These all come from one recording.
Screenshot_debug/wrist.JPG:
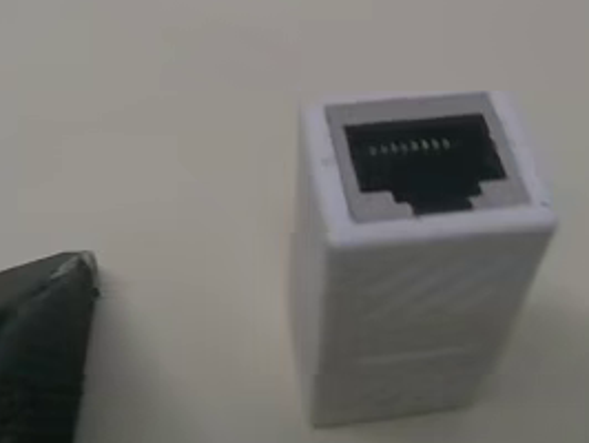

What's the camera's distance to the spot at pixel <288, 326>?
9.9cm
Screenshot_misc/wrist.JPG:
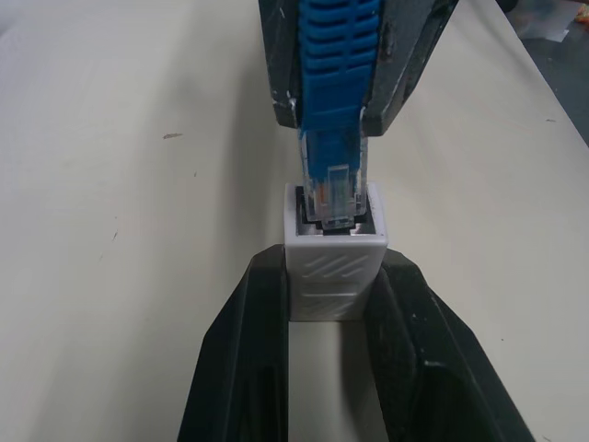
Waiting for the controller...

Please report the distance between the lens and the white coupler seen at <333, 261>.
7.6cm
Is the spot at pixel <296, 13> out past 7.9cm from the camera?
no
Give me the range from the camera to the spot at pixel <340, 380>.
8.6cm
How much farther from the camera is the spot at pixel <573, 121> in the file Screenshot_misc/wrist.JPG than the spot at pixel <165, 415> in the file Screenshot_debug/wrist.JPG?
7.0cm
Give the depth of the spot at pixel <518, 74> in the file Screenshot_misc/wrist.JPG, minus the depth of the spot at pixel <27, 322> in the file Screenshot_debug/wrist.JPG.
10.8cm
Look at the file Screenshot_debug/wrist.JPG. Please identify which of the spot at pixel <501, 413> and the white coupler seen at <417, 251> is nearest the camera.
the white coupler seen at <417, 251>
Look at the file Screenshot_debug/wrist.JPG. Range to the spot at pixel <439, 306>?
8.1cm
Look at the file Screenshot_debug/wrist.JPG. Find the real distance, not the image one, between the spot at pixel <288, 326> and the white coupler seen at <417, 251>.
2.8cm
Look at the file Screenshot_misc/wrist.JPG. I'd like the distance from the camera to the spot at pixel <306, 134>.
6.5cm
